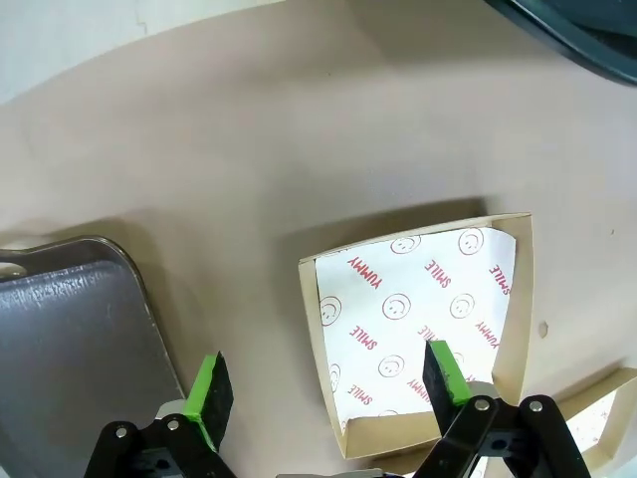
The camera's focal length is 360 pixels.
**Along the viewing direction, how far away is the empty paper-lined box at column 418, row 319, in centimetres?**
22 centimetres.

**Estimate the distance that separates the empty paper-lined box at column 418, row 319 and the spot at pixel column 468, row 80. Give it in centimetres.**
Looks like 15 centimetres.

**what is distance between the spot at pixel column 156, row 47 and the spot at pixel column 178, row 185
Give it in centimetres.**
They're about 8 centimetres apart.

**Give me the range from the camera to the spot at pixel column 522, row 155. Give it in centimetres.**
Around 20 centimetres.

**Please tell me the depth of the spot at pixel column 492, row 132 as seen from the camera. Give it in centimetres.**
Estimated at 19 centimetres.

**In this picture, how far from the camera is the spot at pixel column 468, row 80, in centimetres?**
That's 18 centimetres.

